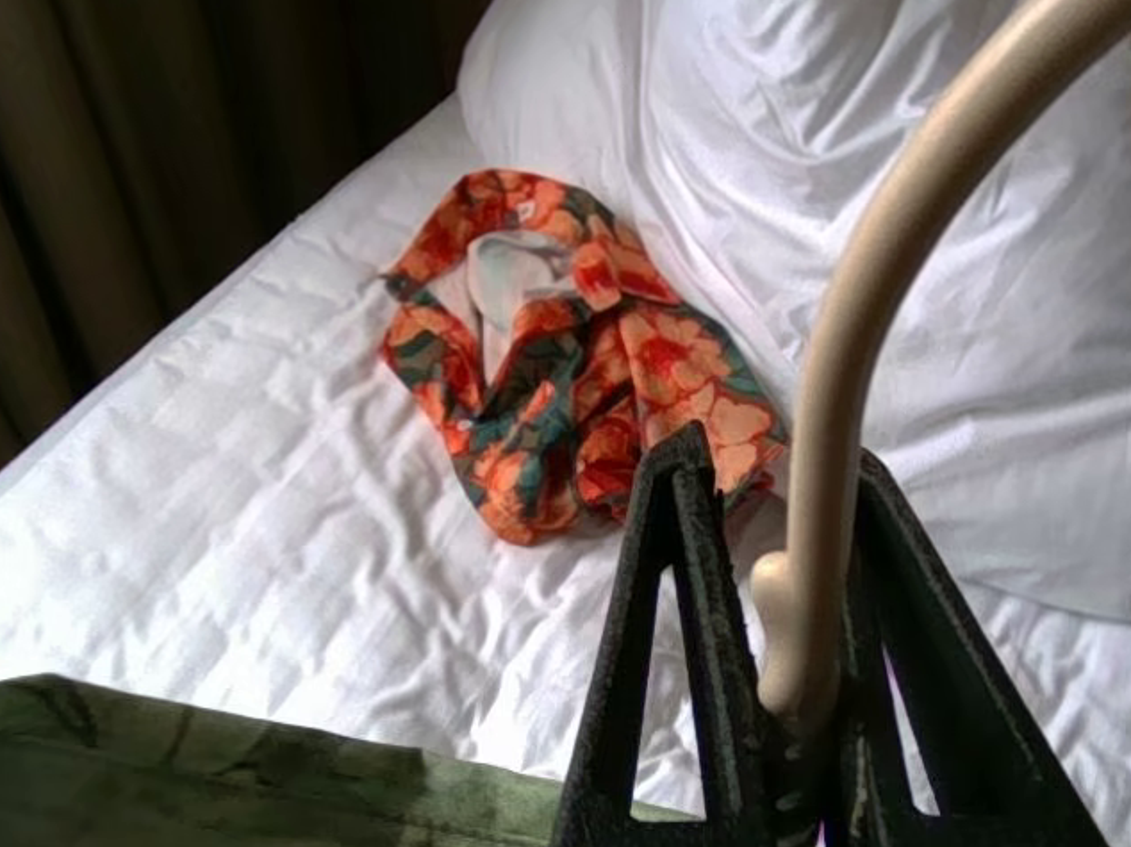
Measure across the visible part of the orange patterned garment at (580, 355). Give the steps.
Real size ≈ 22.7 cm
Edges: (443, 445), (678, 293)
Size in the image = √((678 − 443)² + (445 − 293)²) = 280 px
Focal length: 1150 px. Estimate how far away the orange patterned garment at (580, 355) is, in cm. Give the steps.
Distance from the camera = focal length × real size / size in the image = 1150 × 22.7 / 280 = 93.2 cm
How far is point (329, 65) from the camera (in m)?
1.858
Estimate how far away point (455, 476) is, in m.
0.927
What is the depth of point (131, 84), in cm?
160.3
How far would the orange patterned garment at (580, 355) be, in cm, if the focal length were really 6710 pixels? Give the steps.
Distance from the camera = focal length × real size / size in the image = 6710 × 22.7 / 280 = 544.0 cm
